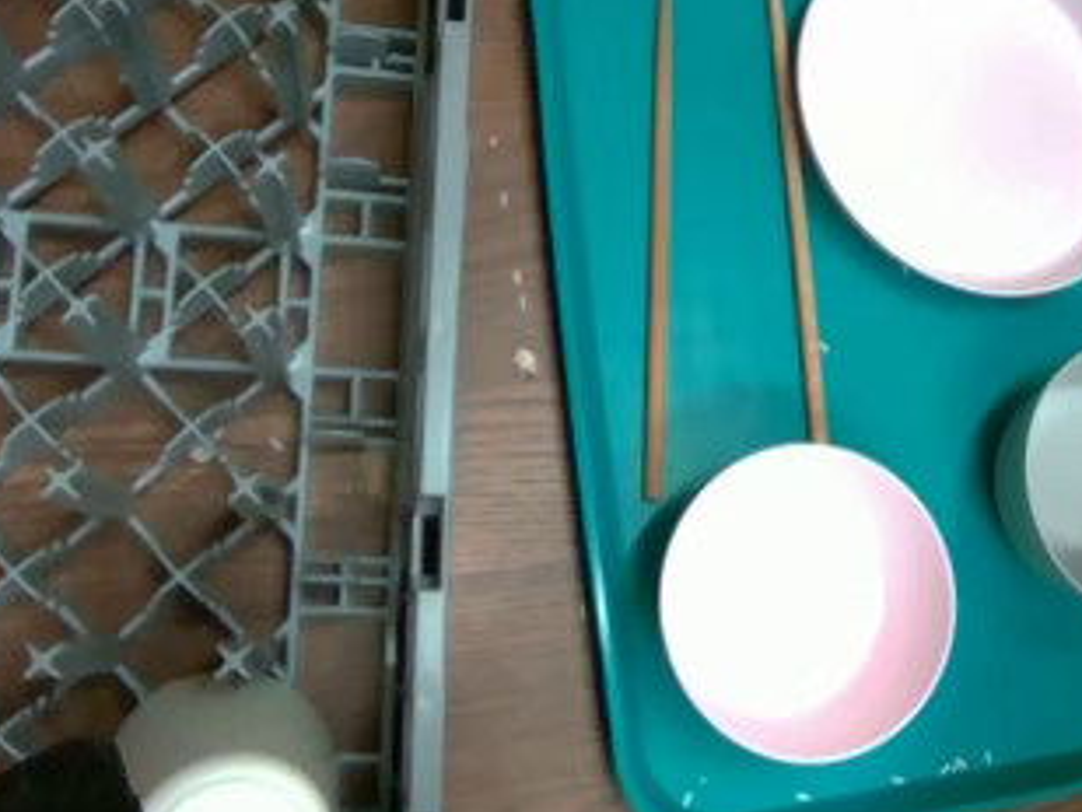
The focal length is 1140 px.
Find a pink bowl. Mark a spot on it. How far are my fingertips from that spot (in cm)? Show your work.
Where the fingertips would meet: pixel (671, 801), depth ≈ 9.5 cm
Pink bowl: pixel (807, 565), depth ≈ 46.2 cm
Ahead = object depth - fingertip depth = 46.2 - 9.5 = 36.7 cm
Right of the fingertips ≈ 5.1 cm
Down from the fingertips ≈ 3.4 cm
Straight-line distance = √(ahead² + right² + down²) = √(36.7² + 5.1² + 3.4²) = 37.2 cm
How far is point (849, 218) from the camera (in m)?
0.516
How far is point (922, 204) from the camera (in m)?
0.522
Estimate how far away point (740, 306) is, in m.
0.497
